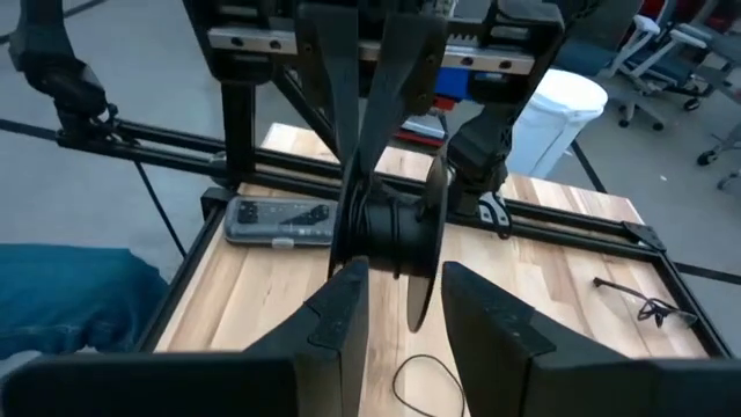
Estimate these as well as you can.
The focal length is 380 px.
Is the spool located at (393, 232) left or right of the gripper, and by how much in m? Just the number. Use signs: + is right.
-0.003
How far does the hand need to go straight ahead to be even with the spool located at (393, 232) in m? Just the number.
0.034
